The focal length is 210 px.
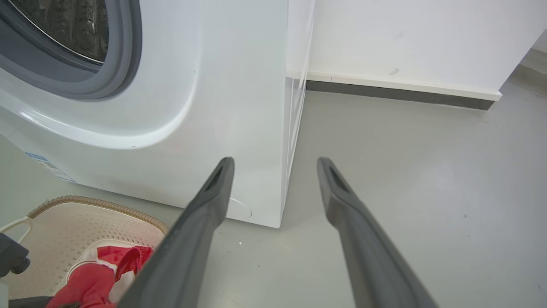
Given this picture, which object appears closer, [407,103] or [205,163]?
[205,163]

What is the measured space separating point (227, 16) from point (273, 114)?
0.09 meters

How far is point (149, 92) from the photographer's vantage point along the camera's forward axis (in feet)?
0.85

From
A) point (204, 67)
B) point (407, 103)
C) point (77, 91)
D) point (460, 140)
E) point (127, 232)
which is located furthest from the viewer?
point (407, 103)

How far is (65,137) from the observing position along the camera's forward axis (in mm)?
352

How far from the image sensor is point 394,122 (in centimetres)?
71.3

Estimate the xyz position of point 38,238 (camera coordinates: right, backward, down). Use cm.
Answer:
(-43.0, -36.2, 16.1)

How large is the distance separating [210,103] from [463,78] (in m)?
0.86

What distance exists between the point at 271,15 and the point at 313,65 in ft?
2.25

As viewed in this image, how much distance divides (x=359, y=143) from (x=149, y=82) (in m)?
0.59

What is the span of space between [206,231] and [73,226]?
1.710ft

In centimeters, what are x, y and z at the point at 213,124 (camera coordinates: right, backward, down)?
(-6.8, -24.6, -3.2)

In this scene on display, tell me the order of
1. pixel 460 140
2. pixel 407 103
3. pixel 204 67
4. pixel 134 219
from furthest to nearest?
pixel 407 103, pixel 460 140, pixel 134 219, pixel 204 67

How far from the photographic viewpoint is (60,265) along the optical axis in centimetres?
40.1

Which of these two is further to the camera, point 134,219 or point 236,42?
point 134,219

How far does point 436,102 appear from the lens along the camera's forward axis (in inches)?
29.84

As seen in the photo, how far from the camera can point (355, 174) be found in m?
0.58

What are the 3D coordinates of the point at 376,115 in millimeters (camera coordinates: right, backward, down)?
(369, -740, -127)

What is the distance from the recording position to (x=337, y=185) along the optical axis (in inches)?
3.54

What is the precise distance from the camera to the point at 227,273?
42.3 centimetres

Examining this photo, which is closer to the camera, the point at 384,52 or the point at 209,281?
the point at 209,281

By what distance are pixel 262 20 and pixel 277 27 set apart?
12 millimetres

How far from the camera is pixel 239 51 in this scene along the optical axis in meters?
0.17
